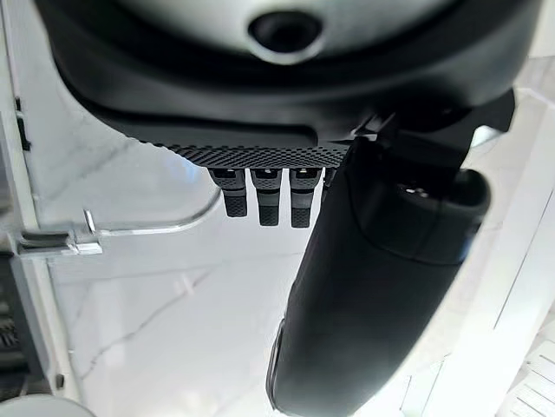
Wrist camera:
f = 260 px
**what depth is the surface at <319, 333> at**
~8.3 cm

**distance from camera to the surface at <113, 172>?**
~50.0 cm

**Report the depth value at the surface at <19, 318>.**
~35.6 cm

**Looking from the camera, how much further away is the surface at <316, 357> than the surface at <383, 215>?**
~2.5 cm

**What's the distance from my viewpoint to the surface at <401, 314>?**
~7.2 cm

**the depth at the surface at <19, 317>?**
~35.6 cm

